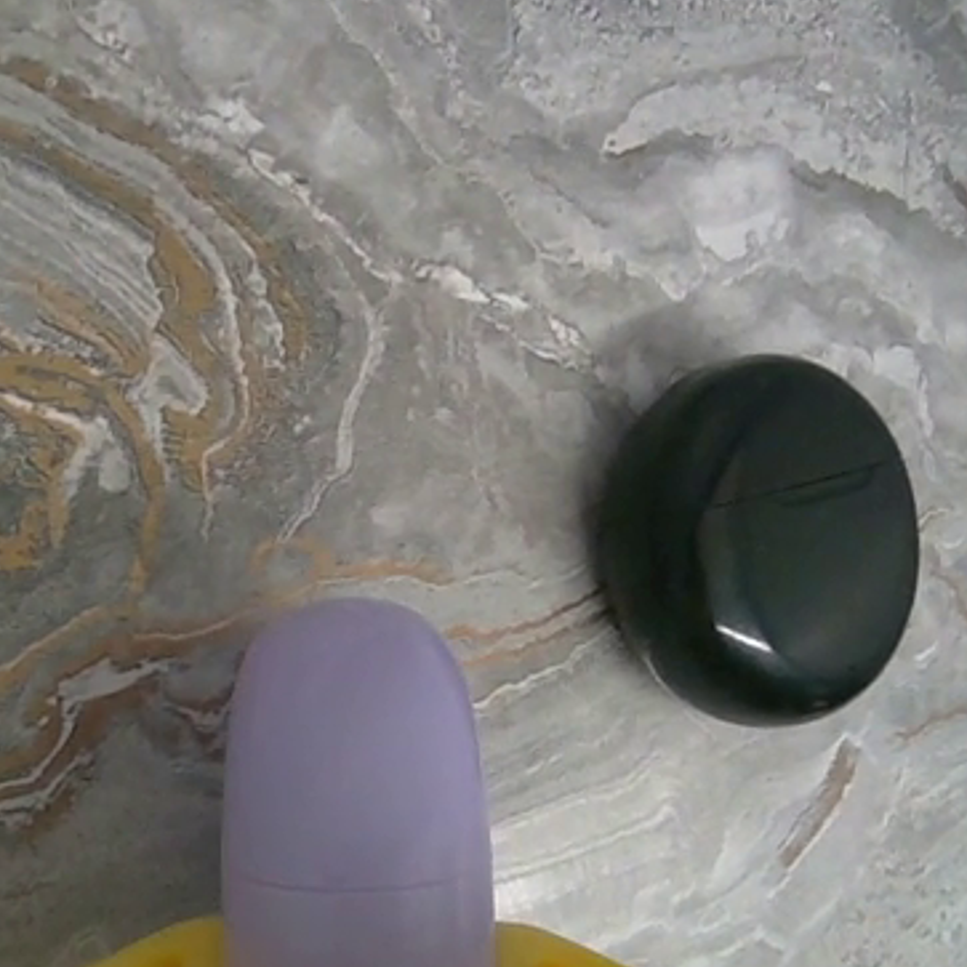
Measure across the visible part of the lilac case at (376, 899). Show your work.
Actual size: about 1.9 cm
Edge pixels: (222, 899), (491, 899)
Size in the image = 491 - 222 = 269 px
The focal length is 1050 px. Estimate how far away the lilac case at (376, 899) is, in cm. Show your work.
Distance = focal length * actual size / size in the image = 1050 * 1.9 / 269 = 7.4 cm
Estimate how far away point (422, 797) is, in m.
0.072
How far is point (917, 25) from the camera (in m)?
0.181
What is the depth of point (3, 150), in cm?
10.4
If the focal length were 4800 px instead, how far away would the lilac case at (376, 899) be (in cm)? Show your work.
Distance = focal length * actual size / size in the image = 4800 * 1.9 / 269 = 33.9 cm
